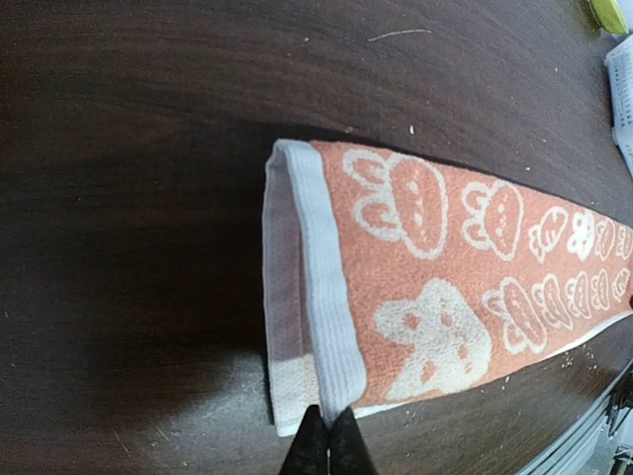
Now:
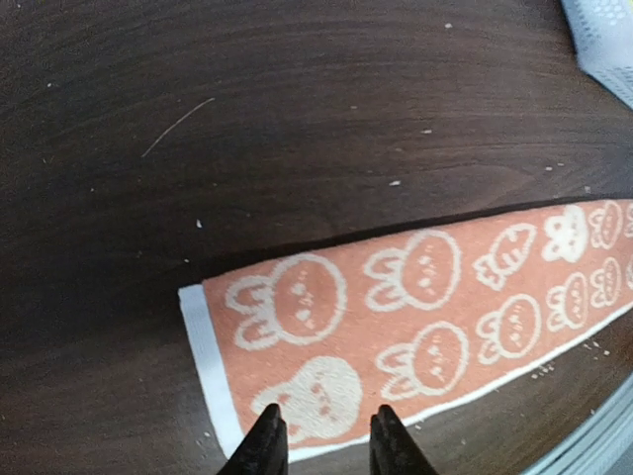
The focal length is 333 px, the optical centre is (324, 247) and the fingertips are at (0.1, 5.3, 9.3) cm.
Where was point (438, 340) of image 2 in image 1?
[515, 295]
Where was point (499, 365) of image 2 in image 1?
[565, 333]
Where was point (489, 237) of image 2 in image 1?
[542, 208]
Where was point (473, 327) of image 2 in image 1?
[530, 292]
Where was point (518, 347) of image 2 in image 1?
[566, 322]
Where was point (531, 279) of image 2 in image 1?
[558, 264]
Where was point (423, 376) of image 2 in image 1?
[523, 327]
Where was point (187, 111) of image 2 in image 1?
[410, 28]
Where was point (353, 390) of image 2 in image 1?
[480, 330]
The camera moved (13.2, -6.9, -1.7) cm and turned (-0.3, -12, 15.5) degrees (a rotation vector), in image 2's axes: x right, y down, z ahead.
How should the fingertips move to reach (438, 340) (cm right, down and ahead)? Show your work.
Match in image 1: (515, 295)
Lens distortion: too large to triangulate
Estimated depth ≈ 20.1 cm
Right of the camera ≈ 7.4 cm
Down from the camera ≈ 6.0 cm
Offset = (right, down, depth) − fingertips = (7.4, 6.0, 20.1) − (0.1, 5.3, 9.3) = (7.3, 0.7, 10.8) cm
If I closed now, would that point be between the fingertips? no
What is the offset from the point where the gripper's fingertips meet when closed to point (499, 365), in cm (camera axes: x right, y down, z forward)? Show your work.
Match in image 1: (565, 333)
Lens distortion: too large to triangulate
Estimated depth ≈ 21.3 cm
Right of the camera ≈ 13.0 cm
Down from the camera ≈ 8.7 cm
Offset = (right, down, depth) − fingertips = (13.0, 8.7, 21.3) − (0.1, 5.3, 9.3) = (12.9, 3.4, 12.0) cm
If I closed now, would that point be between the fingertips? no
